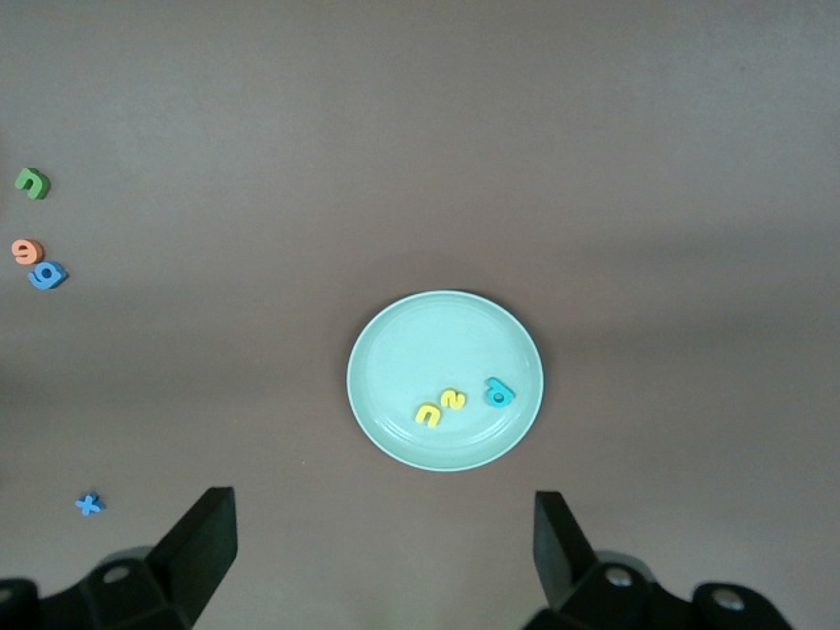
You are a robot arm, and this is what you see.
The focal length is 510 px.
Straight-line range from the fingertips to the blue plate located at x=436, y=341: 36.1 cm.
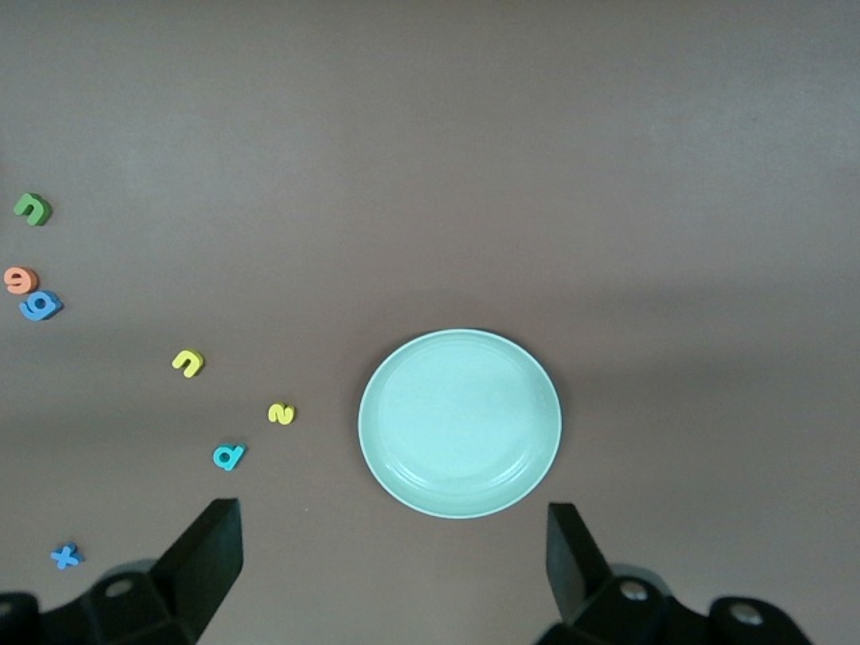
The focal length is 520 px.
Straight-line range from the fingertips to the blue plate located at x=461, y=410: 36.4 cm.
